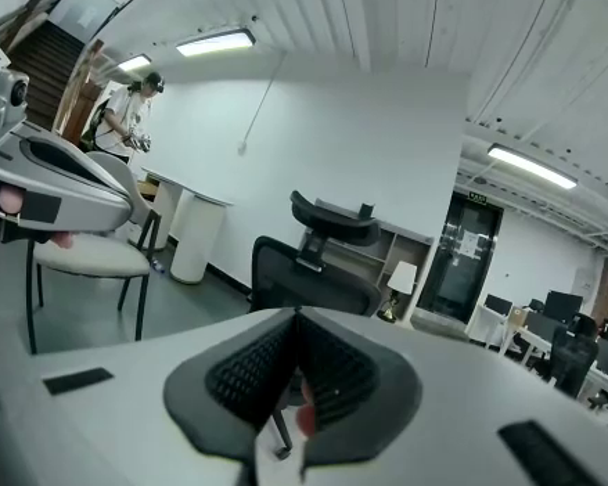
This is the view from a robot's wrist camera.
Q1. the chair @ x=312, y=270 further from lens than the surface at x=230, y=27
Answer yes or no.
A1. No.

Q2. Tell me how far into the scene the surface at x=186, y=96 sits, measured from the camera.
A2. I'd estimate 2.248 metres.

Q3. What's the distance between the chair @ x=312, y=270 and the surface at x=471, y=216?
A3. It's about 4.423 metres.

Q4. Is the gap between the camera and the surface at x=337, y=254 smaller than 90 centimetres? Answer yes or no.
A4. No.

